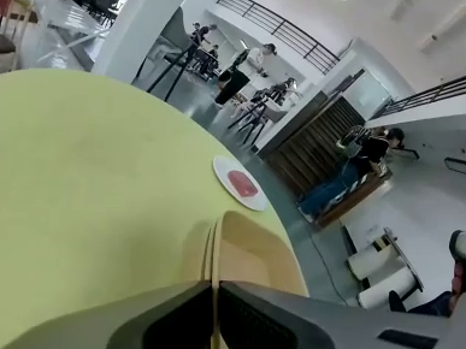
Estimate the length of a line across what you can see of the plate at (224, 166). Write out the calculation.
Physical size ≈ 15.1 cm
Opposite edges: (214, 157), (263, 210)
Size in the image = √((263 − 214)² + (210 − 157)²) = 72 px
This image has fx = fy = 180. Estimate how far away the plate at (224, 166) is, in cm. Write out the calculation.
Depth = focal length × physical size ÷ size in the image = 180 × 15.1 ÷ 72 = 37.8 cm
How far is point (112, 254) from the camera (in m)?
0.136
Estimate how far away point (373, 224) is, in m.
3.180
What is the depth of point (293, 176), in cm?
272.0
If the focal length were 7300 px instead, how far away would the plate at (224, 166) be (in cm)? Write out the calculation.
Depth = focal length × physical size ÷ size in the image = 7300 × 15.1 ÷ 72 = 1531.0 cm
